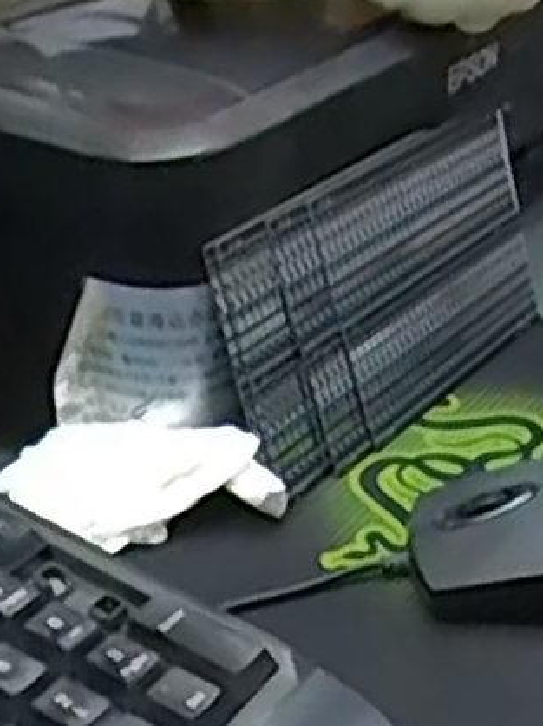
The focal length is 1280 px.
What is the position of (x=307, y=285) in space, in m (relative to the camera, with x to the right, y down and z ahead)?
(0.013, -0.025, 0.434)

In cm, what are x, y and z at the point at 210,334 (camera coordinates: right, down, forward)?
(-1.9, -0.8, 40.9)

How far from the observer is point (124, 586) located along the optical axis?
0.355 metres

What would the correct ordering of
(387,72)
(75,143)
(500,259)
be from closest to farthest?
(75,143) < (387,72) < (500,259)

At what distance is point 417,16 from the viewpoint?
1.587ft

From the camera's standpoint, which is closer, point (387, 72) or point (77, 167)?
point (77, 167)

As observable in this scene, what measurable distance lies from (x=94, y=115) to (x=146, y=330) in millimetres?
65

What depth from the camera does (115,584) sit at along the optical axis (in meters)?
0.355

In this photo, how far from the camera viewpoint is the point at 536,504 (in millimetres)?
375

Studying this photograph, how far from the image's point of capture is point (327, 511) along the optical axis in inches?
16.81

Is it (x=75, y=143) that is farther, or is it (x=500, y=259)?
(x=500, y=259)

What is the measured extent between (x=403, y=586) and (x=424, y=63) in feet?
0.661

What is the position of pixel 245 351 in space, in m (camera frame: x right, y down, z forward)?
(-0.008, -0.003, 0.412)

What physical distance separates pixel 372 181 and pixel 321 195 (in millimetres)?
34

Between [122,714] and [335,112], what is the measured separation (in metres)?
0.216

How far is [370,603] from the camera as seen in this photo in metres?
0.383

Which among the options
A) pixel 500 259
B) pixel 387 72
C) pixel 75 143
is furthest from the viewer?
pixel 500 259

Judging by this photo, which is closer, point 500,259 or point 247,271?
point 247,271

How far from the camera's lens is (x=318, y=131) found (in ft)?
1.404

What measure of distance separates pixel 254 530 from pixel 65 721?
126 millimetres

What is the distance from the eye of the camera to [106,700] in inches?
12.15

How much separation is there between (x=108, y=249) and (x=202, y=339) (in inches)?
1.55

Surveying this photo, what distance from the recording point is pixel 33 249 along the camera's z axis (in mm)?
407
